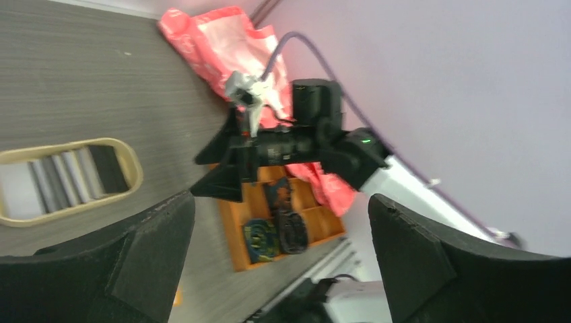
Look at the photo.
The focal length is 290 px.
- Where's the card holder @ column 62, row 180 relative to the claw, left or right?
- Left
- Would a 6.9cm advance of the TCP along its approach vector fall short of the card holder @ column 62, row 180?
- Yes
